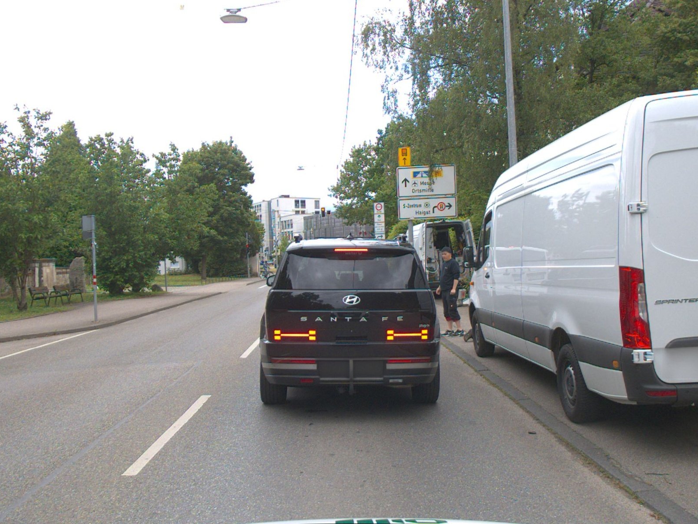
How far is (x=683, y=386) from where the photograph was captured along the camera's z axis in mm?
4932

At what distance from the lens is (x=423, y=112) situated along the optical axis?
26.6m

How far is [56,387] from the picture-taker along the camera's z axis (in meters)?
9.15

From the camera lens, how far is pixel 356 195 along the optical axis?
2515 inches

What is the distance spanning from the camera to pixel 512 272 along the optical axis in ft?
27.7

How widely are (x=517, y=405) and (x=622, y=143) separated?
3.09m

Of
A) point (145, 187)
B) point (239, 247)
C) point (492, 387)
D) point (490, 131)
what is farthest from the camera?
point (239, 247)

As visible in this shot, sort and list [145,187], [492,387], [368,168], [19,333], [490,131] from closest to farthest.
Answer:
[492,387] < [19,333] < [490,131] < [145,187] < [368,168]

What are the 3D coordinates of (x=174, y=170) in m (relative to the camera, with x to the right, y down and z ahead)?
(-8.99, -4.51, 36.37)

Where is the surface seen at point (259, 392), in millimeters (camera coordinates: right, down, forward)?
(-1045, 1450, 8254)

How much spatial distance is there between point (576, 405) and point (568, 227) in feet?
5.22

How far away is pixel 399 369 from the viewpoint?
21.7ft

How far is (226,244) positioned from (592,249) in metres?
55.7

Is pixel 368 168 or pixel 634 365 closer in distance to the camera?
pixel 634 365

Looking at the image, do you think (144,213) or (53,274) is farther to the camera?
(53,274)

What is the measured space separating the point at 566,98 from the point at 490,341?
37.5 ft

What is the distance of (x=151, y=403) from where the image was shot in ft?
24.7

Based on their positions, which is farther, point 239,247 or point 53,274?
point 239,247

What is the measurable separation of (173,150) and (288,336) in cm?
3075

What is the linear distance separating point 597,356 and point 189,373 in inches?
224

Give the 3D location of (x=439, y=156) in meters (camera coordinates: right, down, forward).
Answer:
(3.44, -3.85, 26.83)

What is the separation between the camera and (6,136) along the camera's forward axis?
2219 cm

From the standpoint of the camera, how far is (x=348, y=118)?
81.1ft
